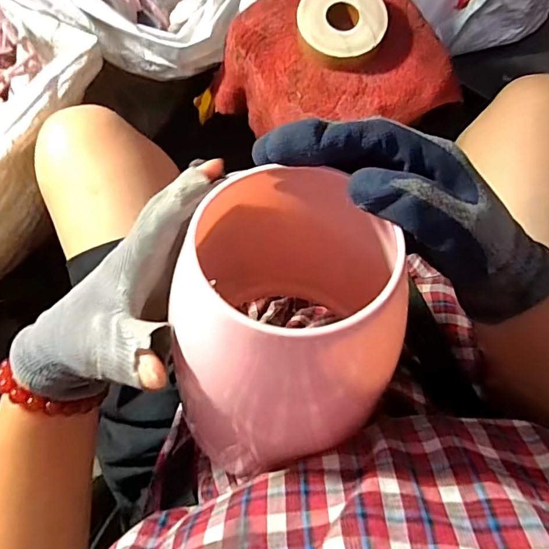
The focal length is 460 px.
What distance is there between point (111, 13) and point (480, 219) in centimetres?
49.1

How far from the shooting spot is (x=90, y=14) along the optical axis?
505 mm

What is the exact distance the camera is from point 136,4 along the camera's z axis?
0.587 meters

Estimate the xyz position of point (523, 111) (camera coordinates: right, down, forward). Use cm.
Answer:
(23.7, -15.6, 41.2)

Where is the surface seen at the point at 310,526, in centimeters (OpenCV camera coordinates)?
(1.8, 11.7, 24.3)

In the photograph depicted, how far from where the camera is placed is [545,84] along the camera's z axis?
39.9cm

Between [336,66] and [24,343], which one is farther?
[336,66]

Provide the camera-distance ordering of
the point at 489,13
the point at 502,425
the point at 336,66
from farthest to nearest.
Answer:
the point at 489,13
the point at 336,66
the point at 502,425

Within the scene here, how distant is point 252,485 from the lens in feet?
0.870

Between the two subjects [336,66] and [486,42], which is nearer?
[336,66]

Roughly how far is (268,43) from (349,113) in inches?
5.07

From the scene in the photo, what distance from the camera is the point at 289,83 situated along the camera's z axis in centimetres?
49.7

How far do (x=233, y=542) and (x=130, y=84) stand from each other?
78.0 centimetres

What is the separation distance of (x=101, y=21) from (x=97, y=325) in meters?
0.424

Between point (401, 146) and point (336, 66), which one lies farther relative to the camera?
point (336, 66)

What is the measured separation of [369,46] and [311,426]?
0.400 meters

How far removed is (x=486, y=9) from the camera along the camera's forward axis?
0.752 metres

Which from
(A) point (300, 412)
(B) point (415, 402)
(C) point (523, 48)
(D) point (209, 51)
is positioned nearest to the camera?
(A) point (300, 412)

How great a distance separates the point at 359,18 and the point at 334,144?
347 millimetres

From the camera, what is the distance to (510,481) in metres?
0.242

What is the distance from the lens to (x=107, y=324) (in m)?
0.259

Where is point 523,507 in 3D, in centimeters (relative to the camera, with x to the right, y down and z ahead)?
(11.4, 10.3, 22.5)

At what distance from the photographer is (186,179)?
26.8 centimetres
